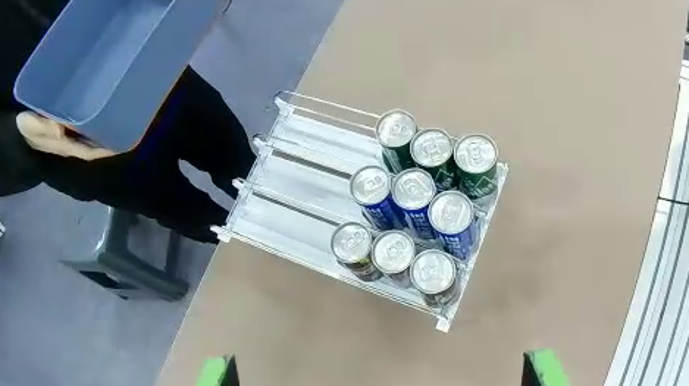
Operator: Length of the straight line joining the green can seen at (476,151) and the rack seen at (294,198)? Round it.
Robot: 0.31 m
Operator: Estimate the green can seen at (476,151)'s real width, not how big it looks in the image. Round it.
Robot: 0.05 m
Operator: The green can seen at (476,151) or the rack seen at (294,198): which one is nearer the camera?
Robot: The green can
